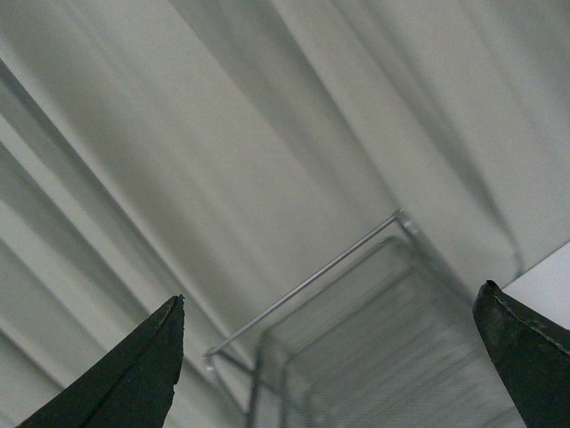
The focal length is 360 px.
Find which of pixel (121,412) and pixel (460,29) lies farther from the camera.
Pixel (460,29)
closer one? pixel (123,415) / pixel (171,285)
Pixel (123,415)
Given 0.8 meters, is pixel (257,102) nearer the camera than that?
Yes
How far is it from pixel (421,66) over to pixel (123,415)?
0.514 meters
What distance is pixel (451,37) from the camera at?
0.457 meters
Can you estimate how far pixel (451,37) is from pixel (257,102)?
0.272 meters
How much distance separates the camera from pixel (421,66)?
0.469 meters
